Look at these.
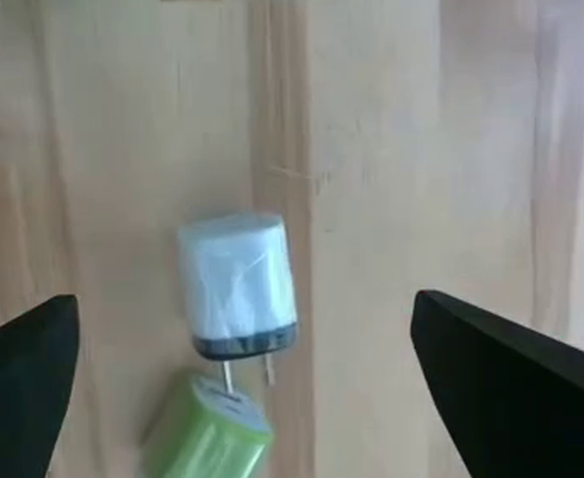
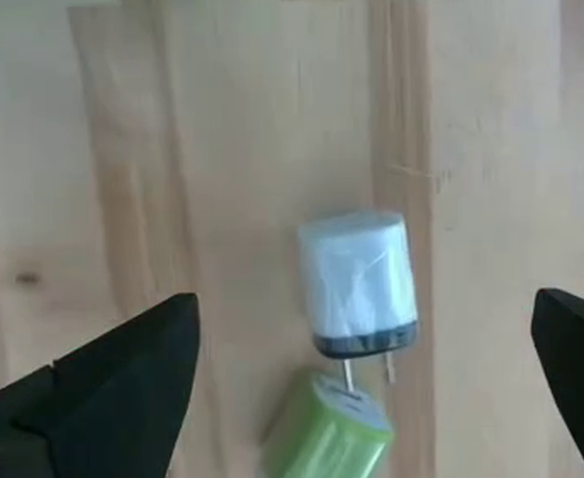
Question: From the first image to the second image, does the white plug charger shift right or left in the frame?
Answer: right

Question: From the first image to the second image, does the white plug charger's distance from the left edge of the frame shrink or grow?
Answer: grow

